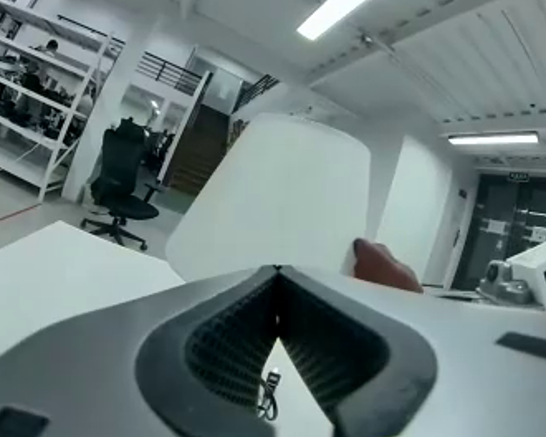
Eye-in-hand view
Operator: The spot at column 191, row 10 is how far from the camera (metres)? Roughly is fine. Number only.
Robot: 2.36
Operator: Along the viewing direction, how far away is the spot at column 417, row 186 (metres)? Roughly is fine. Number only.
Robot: 3.33
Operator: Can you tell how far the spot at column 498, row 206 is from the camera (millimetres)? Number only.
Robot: 3593
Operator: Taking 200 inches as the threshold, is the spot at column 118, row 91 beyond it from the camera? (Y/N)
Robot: N
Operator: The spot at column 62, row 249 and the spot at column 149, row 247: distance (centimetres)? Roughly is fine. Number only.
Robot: 217
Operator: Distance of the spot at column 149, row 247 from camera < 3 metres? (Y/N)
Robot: Y
